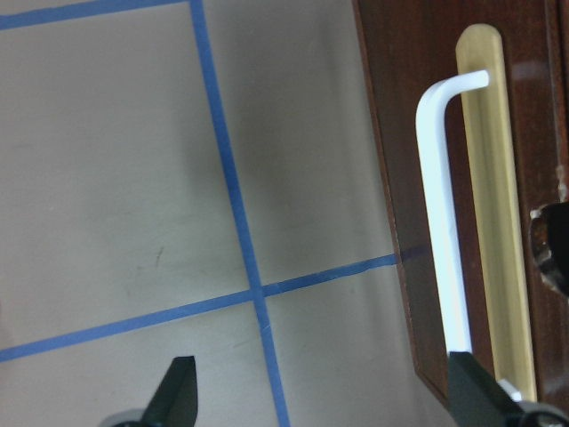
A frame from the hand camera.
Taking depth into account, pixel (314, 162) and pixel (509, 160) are 0.185 m apart.
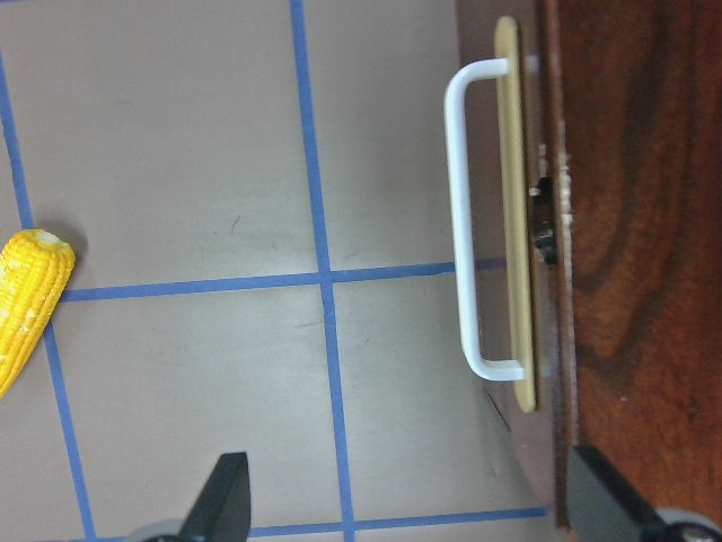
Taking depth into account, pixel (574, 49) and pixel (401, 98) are 0.220 m apart.
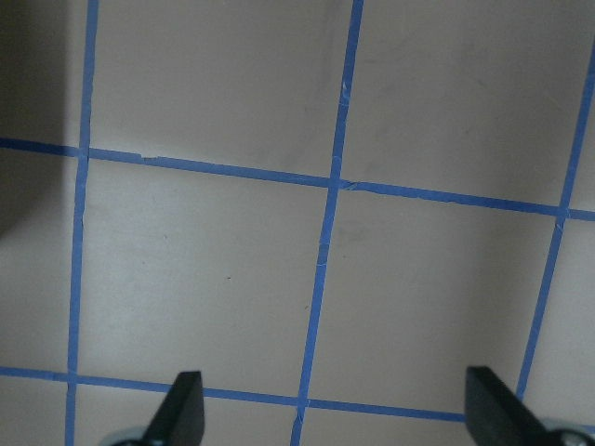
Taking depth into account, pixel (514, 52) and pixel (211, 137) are 0.308 m apart.
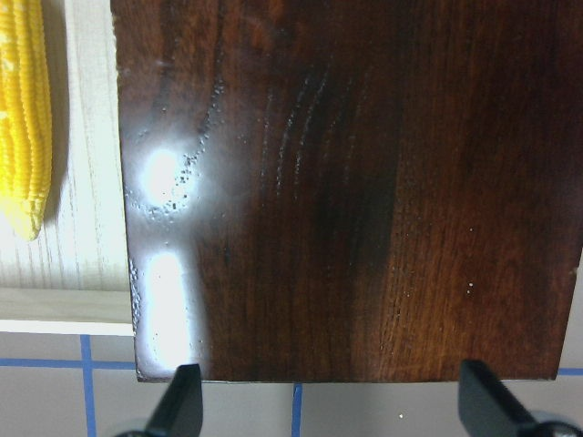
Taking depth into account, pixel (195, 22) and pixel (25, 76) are 0.129 m apart.
